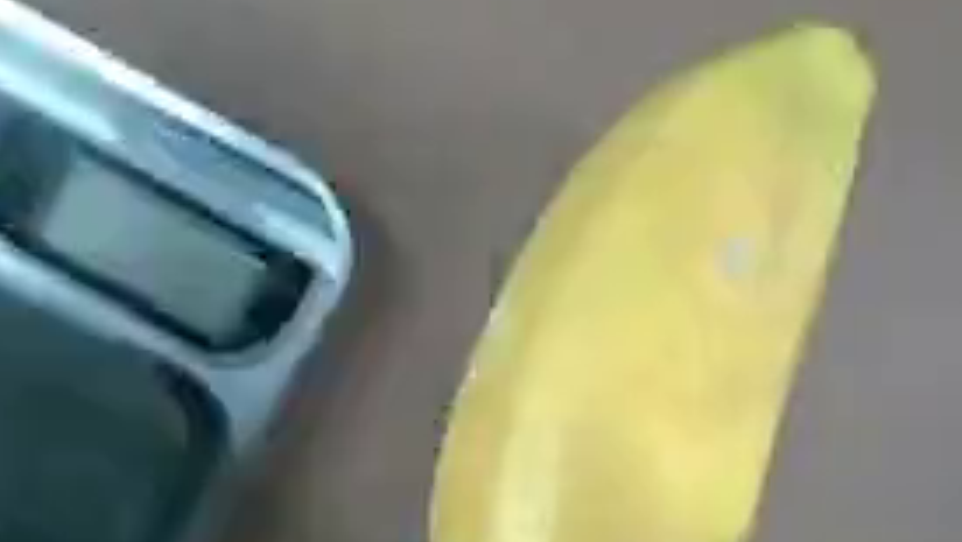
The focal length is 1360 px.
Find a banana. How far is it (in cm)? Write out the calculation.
Location: (627, 421)
Opposite edges: (435, 463), (750, 527)
Size in pixels = √((750 − 435)² + (527 − 463)²) = 321 px
Actual size ≈ 3.4 cm
Depth = focal length × actual size ÷ size in pixels = 1360 × 3.4 ÷ 321 = 14.4 cm
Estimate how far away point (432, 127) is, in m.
0.349
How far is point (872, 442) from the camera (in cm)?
34.6
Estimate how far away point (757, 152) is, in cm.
15.5
